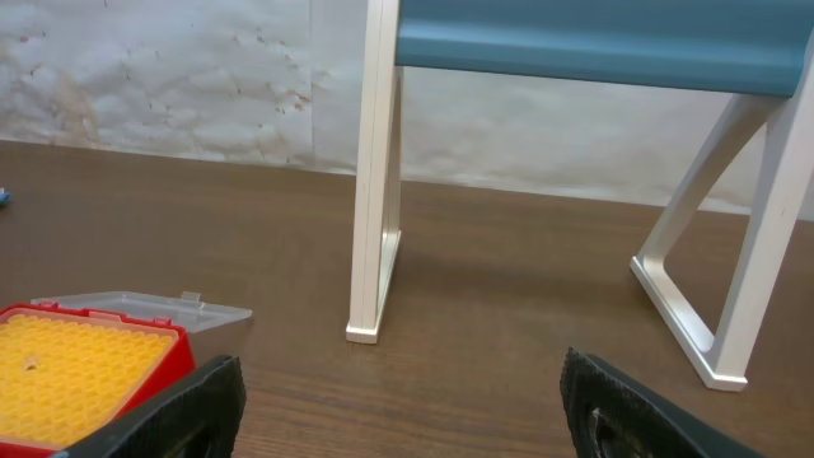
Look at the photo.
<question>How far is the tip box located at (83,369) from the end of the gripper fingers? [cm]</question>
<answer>roughly 23.2 centimetres</answer>
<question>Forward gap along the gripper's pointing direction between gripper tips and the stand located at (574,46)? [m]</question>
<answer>roughly 0.229 metres</answer>
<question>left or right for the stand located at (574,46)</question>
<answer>right</answer>
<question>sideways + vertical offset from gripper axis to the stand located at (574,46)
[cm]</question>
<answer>right 10.8 centimetres, then up 5.1 centimetres</answer>
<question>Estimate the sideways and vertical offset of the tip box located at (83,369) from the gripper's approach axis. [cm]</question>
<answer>left 18.4 centimetres, then down 10.7 centimetres</answer>
